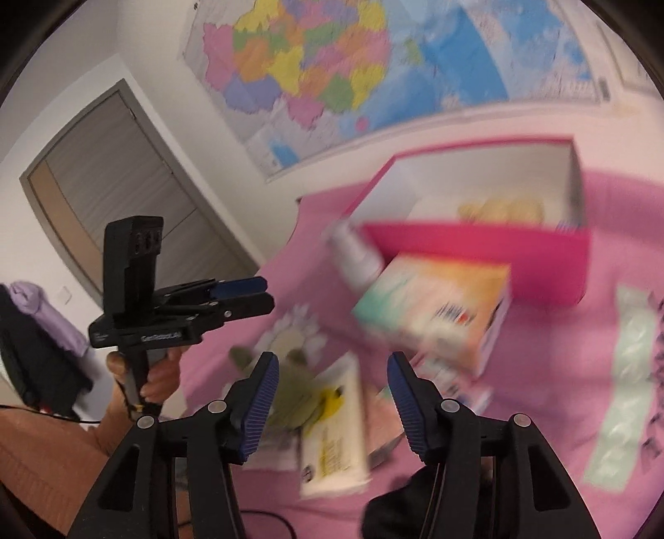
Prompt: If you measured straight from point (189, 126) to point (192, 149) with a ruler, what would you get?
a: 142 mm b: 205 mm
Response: b

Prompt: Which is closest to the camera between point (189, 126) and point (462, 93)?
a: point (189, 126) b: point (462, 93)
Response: b

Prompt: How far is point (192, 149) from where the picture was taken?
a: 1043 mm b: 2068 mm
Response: a

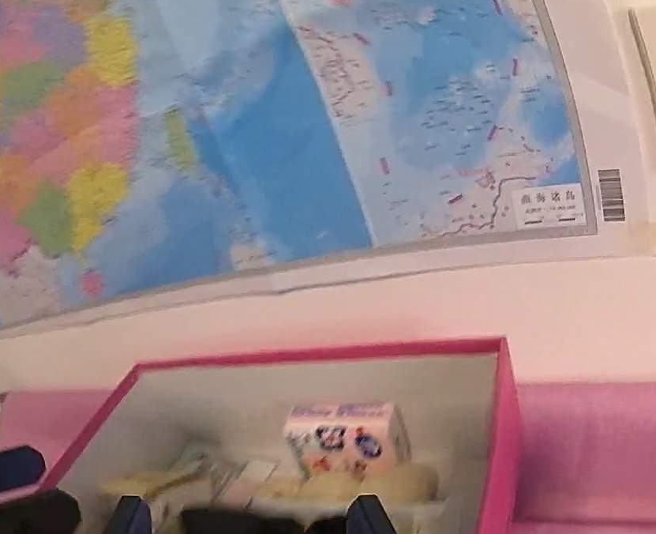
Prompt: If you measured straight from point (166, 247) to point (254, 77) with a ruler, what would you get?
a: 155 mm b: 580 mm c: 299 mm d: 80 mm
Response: a

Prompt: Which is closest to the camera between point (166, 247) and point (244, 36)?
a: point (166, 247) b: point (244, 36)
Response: b

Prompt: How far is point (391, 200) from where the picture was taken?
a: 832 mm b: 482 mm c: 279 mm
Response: c

